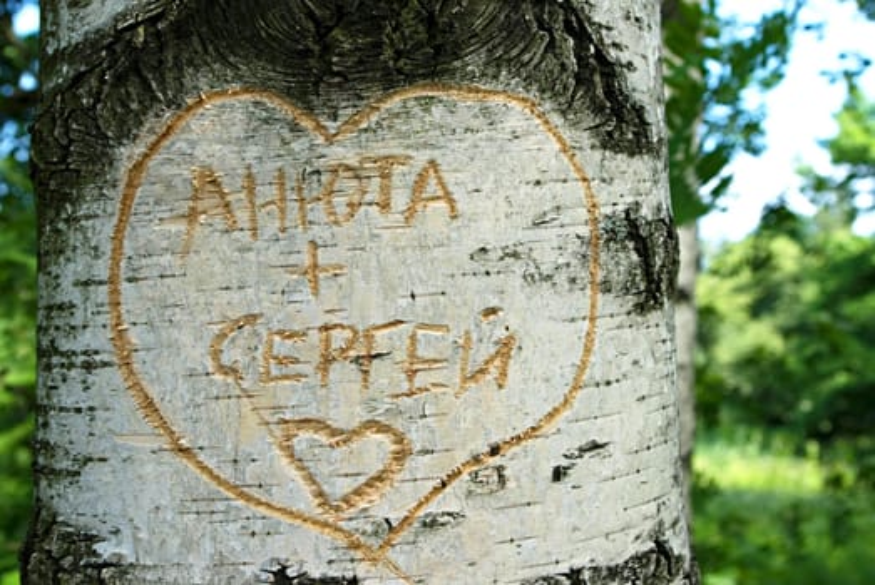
1. If I'm looking through this camera, how far away is the small carved heart in m? Tell me briefly.
0.703 meters or so.
2. How far does the small carved heart near (345,440) sit from the carved plus sign near (317,268) in m? Answer in a sentence.
It's about 0.079 meters.
3. Check whether the distance from the camera to the carved plus sign exceeds 1 meter. Return a boolean.
false
4. How far is the surface at (536,420) located from the surface at (546,30) in m? Tell me briefly.
roughly 0.183 meters
